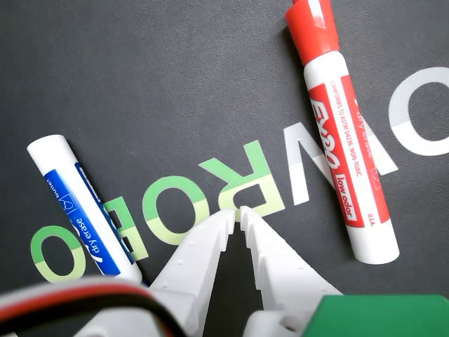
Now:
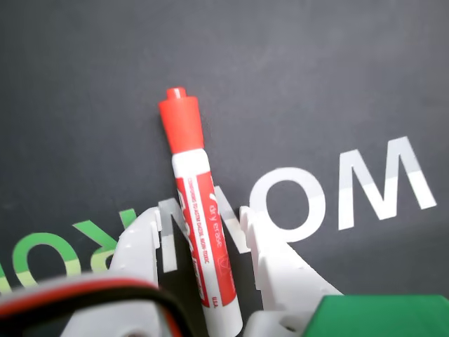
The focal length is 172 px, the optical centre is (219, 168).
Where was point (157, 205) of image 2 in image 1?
[283, 133]
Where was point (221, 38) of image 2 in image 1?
out of view
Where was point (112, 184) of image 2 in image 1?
[234, 117]
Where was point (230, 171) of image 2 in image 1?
[364, 82]
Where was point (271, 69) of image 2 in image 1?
out of view
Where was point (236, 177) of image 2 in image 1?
[372, 88]
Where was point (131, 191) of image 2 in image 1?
[254, 121]
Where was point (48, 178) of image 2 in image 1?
[172, 121]
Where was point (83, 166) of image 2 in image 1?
[205, 103]
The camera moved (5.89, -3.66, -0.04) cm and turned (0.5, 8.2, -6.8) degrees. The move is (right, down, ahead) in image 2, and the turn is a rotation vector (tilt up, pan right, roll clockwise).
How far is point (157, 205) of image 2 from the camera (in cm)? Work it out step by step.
In image 1: (283, 133)
Lens distortion: small
Without the rotation = (283, 133) rotated by (-0.5, -8.2, 6.8) degrees = (260, 142)
Disparity in x = 260 - 157 = 103 px
Pixels from centre = 260 - 219 = 41 px
Depth = (focal length * move right - pixels from centre * move ahead) / disparity = (172 * 5.89 - 41 * (-0.04)) / 103 = (1013.08 - (-1.64)) / 103 = 1014.72 / 103 = 9.9 cm
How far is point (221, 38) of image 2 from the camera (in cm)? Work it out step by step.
In image 1: out of view, so can't triangulate
Estimated depth ~ 9.2 cm
